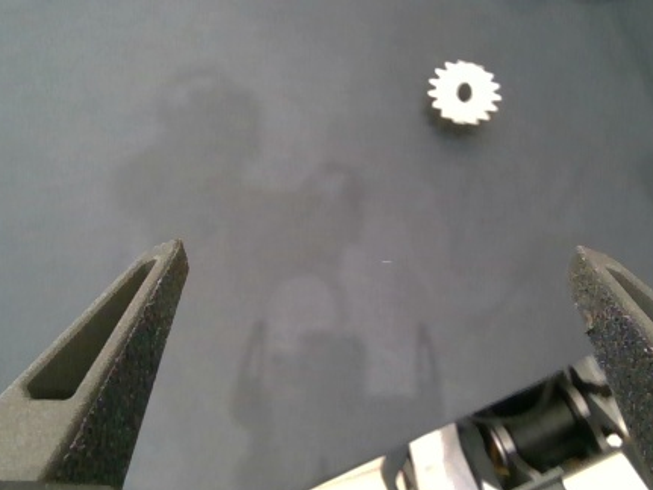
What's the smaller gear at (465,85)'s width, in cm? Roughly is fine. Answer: My estimate is 5cm.
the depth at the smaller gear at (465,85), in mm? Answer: Roughly 325mm.
